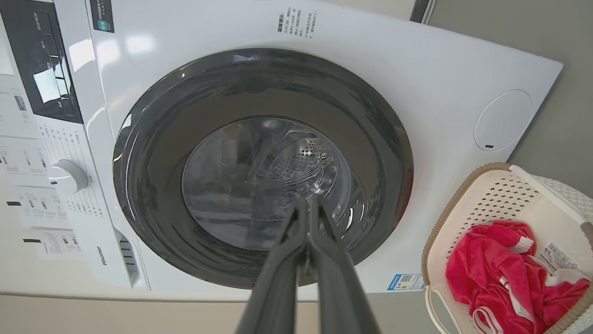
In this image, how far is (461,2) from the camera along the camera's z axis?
0.623m

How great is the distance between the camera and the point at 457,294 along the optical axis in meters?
0.463

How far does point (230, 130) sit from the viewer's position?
0.426 meters

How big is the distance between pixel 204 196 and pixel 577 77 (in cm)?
67.9

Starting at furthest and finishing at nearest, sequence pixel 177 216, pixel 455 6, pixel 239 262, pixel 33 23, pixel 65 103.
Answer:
pixel 455 6 → pixel 239 262 → pixel 177 216 → pixel 65 103 → pixel 33 23

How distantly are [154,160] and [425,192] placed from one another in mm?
484

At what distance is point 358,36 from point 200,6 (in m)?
0.206

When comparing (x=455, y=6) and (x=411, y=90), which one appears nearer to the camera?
(x=411, y=90)

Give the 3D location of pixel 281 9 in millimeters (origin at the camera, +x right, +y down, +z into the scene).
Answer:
(-20, -204, 320)

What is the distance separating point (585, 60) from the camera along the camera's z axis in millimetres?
364

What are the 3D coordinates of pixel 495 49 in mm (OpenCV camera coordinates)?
(294, -174, 352)

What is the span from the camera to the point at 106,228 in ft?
1.632

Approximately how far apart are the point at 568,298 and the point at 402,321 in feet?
1.886

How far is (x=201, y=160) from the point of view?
1.451ft

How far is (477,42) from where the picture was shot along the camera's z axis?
345 millimetres

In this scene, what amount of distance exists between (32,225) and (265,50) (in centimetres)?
65.7

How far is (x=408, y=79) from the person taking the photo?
0.368 meters

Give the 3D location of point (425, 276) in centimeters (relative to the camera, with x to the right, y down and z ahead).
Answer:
(26.1, 22.3, 51.0)

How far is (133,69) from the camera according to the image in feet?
1.120

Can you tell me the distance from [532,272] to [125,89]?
667mm

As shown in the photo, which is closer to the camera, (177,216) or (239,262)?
(177,216)

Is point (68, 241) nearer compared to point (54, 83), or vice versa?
point (54, 83)

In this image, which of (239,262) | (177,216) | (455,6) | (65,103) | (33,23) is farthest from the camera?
(455,6)
